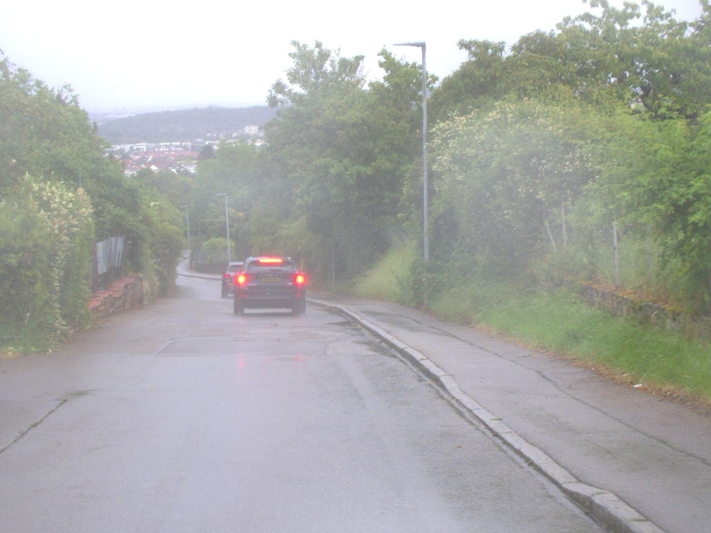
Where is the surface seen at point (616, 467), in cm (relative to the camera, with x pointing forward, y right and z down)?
(1150, 179, 137)

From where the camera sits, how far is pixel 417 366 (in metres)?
21.7

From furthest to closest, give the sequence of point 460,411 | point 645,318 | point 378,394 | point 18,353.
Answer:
point 18,353 → point 645,318 → point 378,394 → point 460,411

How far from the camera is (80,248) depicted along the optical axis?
2605 centimetres

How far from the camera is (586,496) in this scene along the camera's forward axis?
10.3 metres

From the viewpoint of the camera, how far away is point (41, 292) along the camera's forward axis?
23808 mm

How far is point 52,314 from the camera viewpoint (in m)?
24.2

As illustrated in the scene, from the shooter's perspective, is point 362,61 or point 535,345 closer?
point 535,345

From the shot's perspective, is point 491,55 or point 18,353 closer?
point 18,353

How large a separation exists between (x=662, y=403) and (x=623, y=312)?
19.5 feet

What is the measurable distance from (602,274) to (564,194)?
13.6ft

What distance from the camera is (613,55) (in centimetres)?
3791

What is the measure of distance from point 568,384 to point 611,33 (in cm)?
2158

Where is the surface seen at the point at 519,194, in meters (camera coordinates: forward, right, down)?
(28.98, 2.85, -1.23)

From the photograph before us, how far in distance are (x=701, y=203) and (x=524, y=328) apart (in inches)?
308

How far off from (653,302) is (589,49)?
1825cm

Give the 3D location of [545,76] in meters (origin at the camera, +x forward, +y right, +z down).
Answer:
(36.43, 4.14, -4.11)

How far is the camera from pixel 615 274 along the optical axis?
23521mm

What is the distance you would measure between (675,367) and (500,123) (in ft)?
51.6

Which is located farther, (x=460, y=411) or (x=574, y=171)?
(x=574, y=171)

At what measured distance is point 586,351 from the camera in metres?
19.8

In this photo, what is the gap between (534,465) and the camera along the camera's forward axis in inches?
471

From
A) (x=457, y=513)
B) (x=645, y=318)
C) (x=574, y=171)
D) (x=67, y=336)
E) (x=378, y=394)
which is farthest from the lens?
(x=574, y=171)
